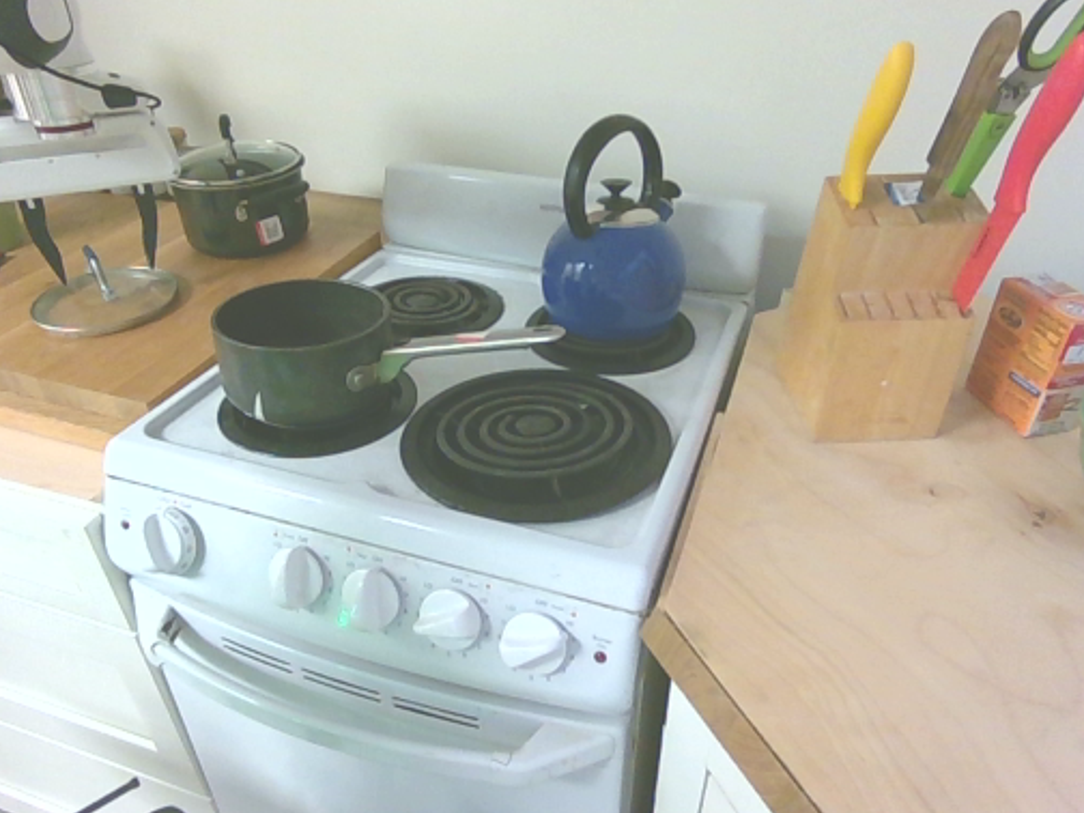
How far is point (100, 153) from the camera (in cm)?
86.5
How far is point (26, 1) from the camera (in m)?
0.704
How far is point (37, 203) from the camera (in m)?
0.870
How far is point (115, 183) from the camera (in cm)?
88.4
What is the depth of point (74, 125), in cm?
83.7
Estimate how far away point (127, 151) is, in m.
0.874
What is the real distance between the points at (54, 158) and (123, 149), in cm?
6.6
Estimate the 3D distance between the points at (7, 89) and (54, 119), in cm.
4.9
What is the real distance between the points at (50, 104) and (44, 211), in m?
0.120
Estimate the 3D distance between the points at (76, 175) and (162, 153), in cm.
8.8
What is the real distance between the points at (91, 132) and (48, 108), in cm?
4.9
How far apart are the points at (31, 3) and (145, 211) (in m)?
0.239
